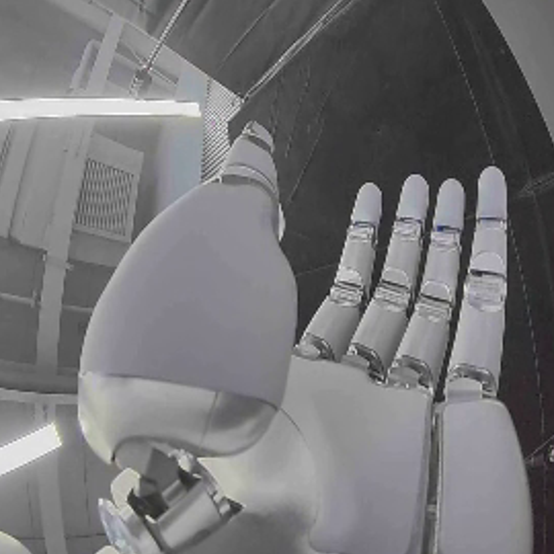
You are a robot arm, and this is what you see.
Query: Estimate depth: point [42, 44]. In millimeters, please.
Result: 1475 millimeters
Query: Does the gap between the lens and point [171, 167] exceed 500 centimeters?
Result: no
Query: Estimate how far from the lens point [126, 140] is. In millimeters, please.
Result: 1898 millimeters
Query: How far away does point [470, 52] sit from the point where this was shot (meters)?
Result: 0.573 meters
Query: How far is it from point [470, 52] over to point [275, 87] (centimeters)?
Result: 77.7 centimeters
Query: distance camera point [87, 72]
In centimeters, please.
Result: 171.5 centimeters
